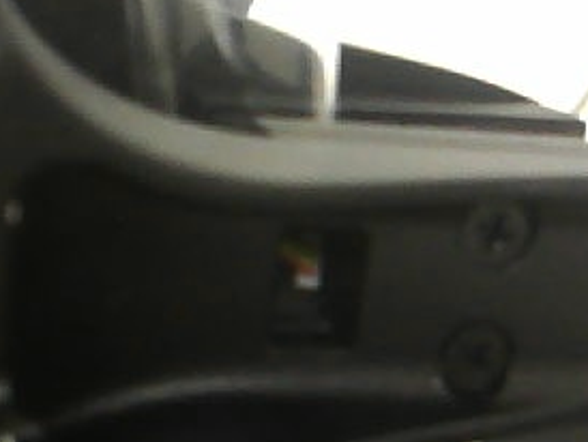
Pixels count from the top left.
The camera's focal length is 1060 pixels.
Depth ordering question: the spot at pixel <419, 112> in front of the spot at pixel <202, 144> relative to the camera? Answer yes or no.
no

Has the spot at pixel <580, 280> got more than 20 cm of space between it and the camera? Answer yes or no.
no

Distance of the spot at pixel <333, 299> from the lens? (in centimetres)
~7.6 cm

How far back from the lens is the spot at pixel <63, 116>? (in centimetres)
~6.9 cm

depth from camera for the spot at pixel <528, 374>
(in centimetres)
~7.9 cm

